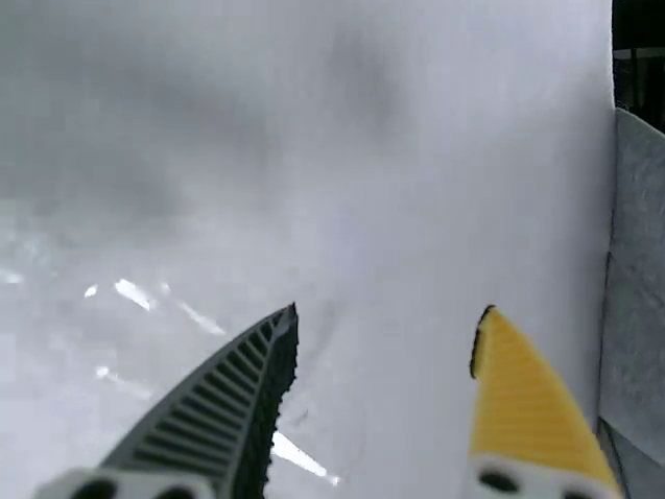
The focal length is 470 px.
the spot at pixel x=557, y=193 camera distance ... 28 cm
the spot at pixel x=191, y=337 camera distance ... 15 cm
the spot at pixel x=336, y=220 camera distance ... 18 cm
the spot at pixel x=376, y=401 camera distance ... 20 cm
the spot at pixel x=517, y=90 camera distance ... 24 cm
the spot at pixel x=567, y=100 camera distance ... 26 cm
